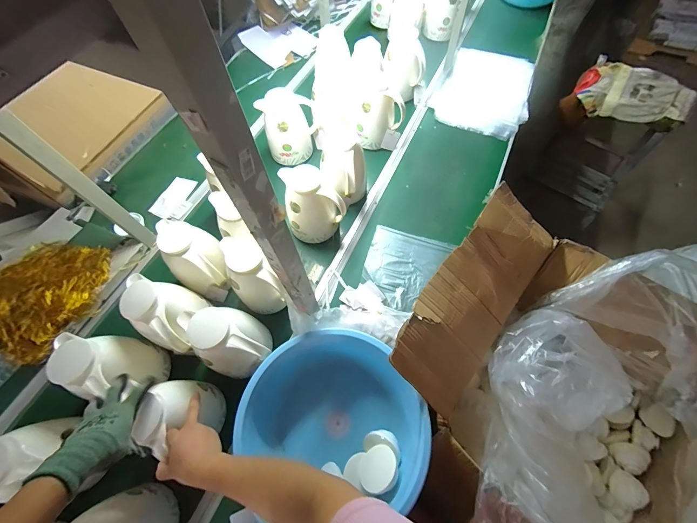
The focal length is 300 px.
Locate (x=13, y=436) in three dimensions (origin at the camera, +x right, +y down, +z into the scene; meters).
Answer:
(-0.612, 0.319, 0.549)

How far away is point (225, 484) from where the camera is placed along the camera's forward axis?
428 millimetres

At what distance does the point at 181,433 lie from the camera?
0.515m

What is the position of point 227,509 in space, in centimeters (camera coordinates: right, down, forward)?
(-25.5, 52.3, 63.4)

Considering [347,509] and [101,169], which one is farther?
[101,169]

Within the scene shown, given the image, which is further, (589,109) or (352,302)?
(589,109)

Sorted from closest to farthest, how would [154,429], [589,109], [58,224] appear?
[154,429], [58,224], [589,109]

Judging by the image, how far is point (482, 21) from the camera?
169.0 cm

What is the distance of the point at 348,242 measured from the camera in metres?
0.926

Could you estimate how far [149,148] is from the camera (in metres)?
1.135

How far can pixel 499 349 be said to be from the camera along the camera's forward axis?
688 mm

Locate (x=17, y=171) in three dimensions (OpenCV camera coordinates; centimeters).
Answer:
(-99.9, -27.3, 90.8)

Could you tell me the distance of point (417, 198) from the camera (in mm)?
989

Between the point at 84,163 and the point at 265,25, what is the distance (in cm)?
104.1

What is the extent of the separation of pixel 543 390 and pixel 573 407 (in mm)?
57

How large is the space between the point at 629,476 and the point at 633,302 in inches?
17.36

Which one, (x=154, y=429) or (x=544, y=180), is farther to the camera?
(x=544, y=180)

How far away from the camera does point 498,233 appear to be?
71.1 cm

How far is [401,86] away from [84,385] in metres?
1.260

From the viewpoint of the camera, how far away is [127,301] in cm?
63.1

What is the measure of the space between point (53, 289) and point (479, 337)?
42.46 inches

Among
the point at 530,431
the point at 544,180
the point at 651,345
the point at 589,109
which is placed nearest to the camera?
the point at 530,431

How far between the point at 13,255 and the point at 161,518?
0.834 m
